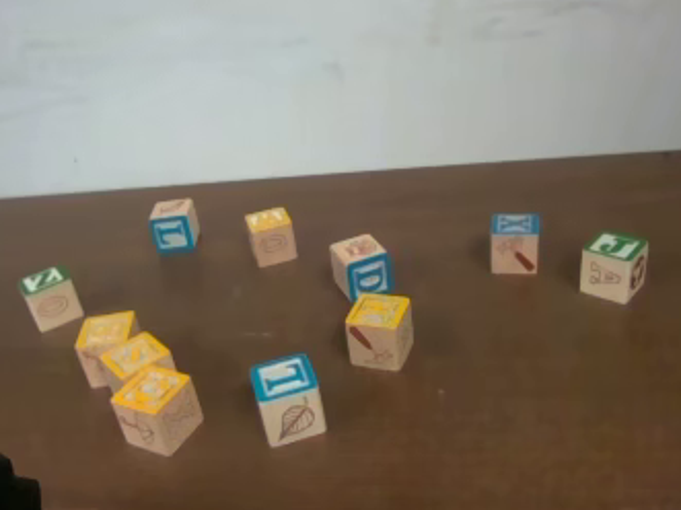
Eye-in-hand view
Guess how far point [383, 253] is from the lens.

43.9 centimetres

What distance is there between point [336, 73] and point [577, 192]?

23.4 centimetres

Can you see whether point [196, 496] or point [336, 73] is farther from the camera?

point [336, 73]

Which of the two, point [577, 192] or point [321, 408], is further from the camera?

point [577, 192]

Find out if point [558, 85] is farther than 30 centimetres from the camera
Return a boolean.

true

the depth at point [319, 290]?

46.5 centimetres

